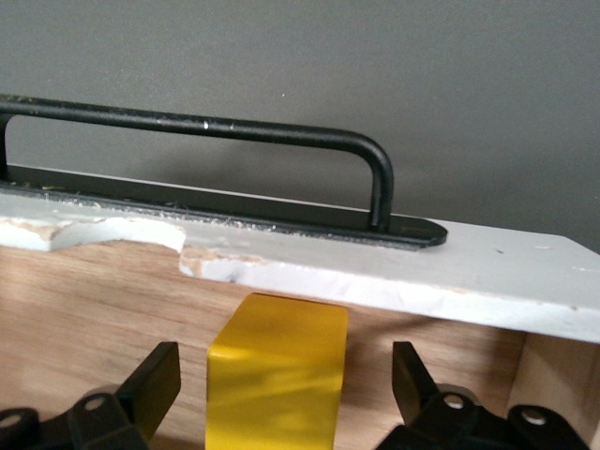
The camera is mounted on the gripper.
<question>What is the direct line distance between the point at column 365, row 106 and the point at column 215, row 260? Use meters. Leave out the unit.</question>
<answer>0.20</answer>
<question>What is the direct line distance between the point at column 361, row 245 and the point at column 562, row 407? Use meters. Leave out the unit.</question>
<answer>0.09</answer>
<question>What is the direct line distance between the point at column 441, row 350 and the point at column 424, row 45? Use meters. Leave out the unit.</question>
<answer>0.19</answer>
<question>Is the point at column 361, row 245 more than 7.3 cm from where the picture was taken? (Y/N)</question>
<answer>Y</answer>
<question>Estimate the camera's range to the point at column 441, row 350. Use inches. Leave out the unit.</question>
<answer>7</answer>
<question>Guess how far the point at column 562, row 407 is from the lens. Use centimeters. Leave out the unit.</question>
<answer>13</answer>
